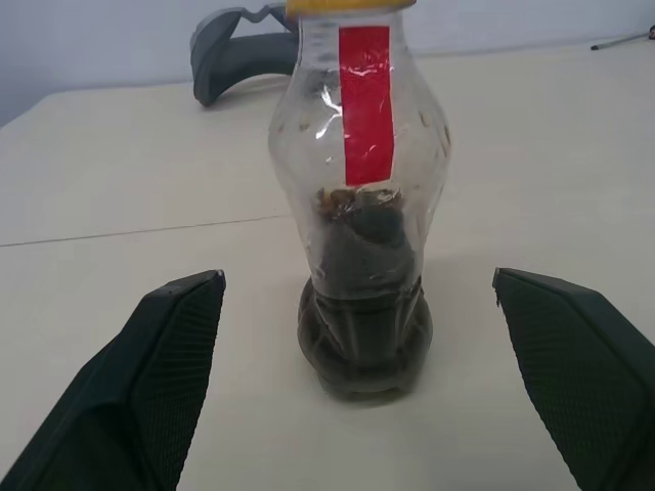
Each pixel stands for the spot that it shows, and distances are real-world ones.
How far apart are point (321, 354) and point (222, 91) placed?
1.279 ft

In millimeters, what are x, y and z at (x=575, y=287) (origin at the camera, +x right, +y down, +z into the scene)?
(49, 8, 78)

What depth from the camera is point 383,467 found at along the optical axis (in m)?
0.137

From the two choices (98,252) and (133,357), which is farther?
(98,252)

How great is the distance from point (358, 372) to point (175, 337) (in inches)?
3.71

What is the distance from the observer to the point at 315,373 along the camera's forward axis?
0.555ft

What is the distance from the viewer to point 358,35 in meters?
0.091

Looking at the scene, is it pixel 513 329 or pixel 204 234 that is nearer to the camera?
pixel 513 329

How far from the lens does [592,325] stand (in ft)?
0.220

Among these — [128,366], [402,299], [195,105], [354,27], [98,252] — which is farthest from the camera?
[195,105]

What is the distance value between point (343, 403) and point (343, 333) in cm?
3.5

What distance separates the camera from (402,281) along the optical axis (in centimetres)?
13.4

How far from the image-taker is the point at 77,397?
0.188 feet

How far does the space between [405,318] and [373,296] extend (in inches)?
0.86

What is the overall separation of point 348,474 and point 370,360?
1.53 inches

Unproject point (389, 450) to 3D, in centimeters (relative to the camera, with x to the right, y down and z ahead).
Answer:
(2.2, 7.2, 14.3)

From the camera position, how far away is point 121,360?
0.061 m

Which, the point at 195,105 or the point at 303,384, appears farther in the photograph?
the point at 195,105

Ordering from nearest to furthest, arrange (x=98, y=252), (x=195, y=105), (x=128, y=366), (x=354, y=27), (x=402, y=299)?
(x=128, y=366) → (x=354, y=27) → (x=402, y=299) → (x=98, y=252) → (x=195, y=105)

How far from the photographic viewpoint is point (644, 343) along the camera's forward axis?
0.062 metres

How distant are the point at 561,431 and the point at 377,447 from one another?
0.274ft

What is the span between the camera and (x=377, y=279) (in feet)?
0.425

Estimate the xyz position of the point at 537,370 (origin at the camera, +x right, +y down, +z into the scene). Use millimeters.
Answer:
(43, 25, 81)
